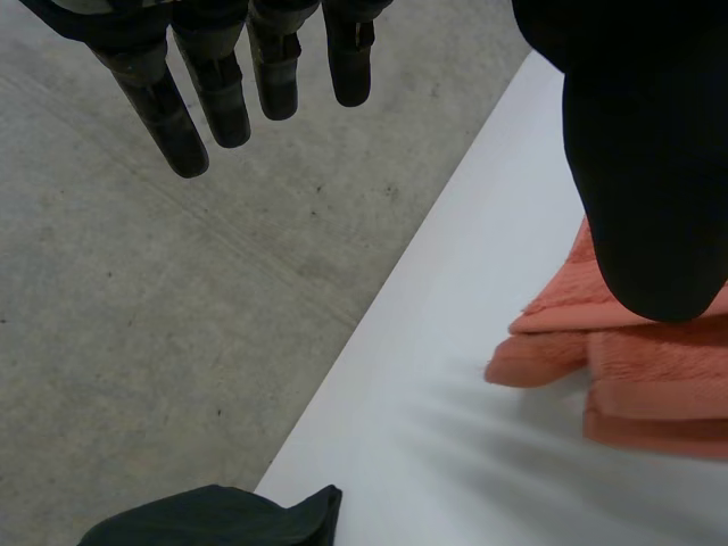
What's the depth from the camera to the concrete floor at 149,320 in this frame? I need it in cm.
58.1 cm.
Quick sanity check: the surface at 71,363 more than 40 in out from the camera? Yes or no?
no
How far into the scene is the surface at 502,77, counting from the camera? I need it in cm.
Somewhere near 83.6 cm.
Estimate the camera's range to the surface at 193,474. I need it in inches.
It's roughly 23.0 in from the lens.
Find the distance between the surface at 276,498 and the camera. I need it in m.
It's 0.523 m away.
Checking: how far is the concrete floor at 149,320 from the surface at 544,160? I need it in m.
I get 0.520 m.
